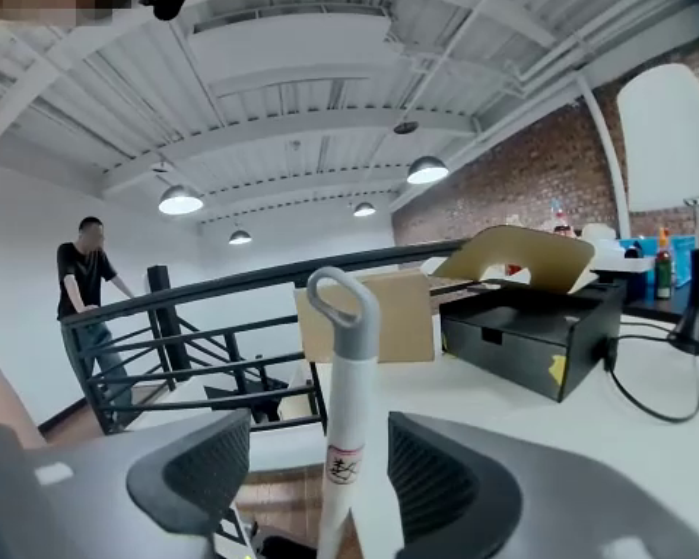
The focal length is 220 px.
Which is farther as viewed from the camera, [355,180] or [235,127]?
[355,180]

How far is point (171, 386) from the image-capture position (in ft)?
4.954

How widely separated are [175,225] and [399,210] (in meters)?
5.848

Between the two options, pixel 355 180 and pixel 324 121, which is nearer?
pixel 324 121

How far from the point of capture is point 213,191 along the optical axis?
3.939 metres

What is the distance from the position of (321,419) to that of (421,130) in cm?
364.3

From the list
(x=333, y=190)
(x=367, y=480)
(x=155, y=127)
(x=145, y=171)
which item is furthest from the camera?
(x=333, y=190)

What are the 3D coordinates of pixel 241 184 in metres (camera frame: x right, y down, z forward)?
(-2.145, -1.999, 4.055)

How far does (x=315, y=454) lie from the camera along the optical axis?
35.12 inches

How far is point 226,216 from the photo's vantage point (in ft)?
18.506

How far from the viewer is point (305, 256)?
615.5cm

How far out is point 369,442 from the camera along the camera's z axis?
17.5cm

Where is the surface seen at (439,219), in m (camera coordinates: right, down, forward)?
(1.942, -1.287, 4.635)

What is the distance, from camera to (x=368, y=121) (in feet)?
8.640

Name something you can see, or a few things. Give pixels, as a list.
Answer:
- white handle [343, 372]

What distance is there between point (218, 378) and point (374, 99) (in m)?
5.598

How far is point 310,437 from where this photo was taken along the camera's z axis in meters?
0.961

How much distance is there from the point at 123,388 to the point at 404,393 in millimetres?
1865
